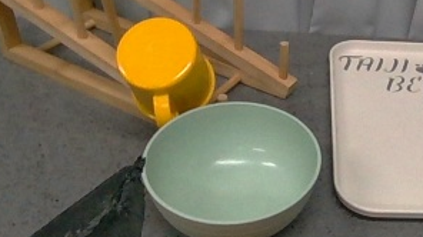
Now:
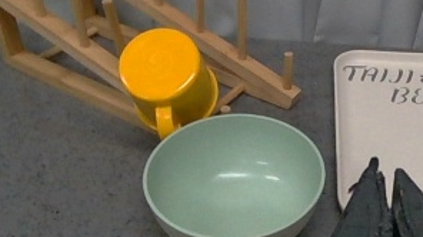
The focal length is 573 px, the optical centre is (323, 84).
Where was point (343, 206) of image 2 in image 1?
[340, 192]
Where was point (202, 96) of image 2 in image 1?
[199, 85]
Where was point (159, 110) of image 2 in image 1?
[156, 99]
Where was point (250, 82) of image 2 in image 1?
[247, 72]
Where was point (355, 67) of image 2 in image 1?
[350, 57]
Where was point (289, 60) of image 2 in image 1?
[285, 50]
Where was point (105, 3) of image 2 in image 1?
out of view
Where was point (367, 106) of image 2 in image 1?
[363, 95]
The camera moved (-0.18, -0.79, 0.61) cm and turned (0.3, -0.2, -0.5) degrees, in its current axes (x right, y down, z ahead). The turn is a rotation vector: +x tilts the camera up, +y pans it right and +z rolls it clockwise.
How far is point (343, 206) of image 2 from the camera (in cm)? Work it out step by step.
Same point in image 1: (340, 192)
Lens distortion: small
Without the rotation = (340, 192) rotated by (-0.3, 0.2, 0.5) degrees = (341, 195)
Parallax in y = 195 - 206 = -11 px
Pixels from centre = 195 - 84 = 111 px
Depth = (focal length * move down - pixels from centre * move ahead) / parallax = (573 * (-0.79) - 111 * 0.61) / (-11) = (-452.67 - 67.71) / (-11) = -520.38 / (-11) = 47.3 cm
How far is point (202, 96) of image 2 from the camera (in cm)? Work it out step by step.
Same point in image 1: (199, 85)
Lens distortion: small
Without the rotation = (199, 85) rotated by (-0.3, 0.2, 0.5) degrees = (201, 87)
Parallax in y = 87 - 96 = -9 px, too small to triangulate
Depth ≈ 49.3 cm
